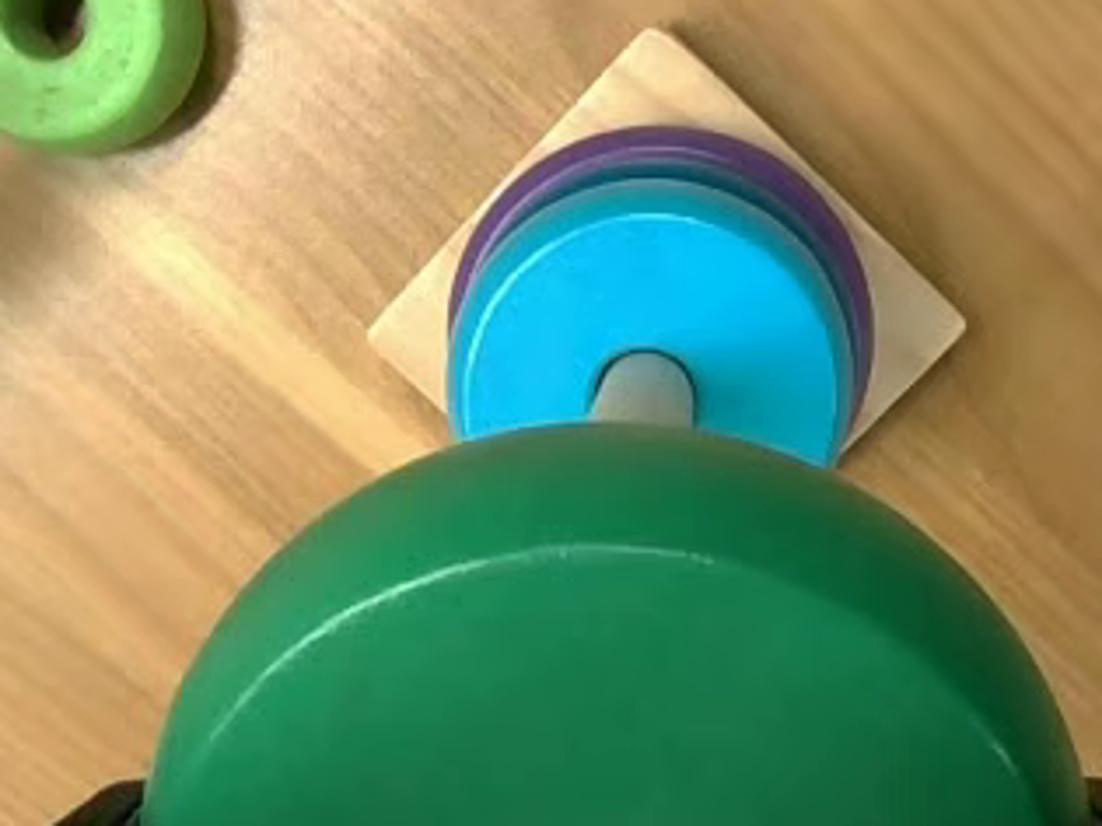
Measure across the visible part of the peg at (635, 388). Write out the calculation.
Physical span: about 1.3 cm
Edge pixels: (599, 388), (690, 388)
Apparent span = 690 - 599 = 91 px
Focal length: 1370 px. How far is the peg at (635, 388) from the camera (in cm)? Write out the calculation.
Depth = focal length * physical span / apparent span = 1370 * 1.3 / 91 = 19.6 cm
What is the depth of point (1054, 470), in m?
0.284
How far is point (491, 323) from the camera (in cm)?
20.5
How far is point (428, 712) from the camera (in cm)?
8.0
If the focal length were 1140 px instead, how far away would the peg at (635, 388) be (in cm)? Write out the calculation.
Depth = focal length * physical span / apparent span = 1140 * 1.3 / 91 = 16.3 cm
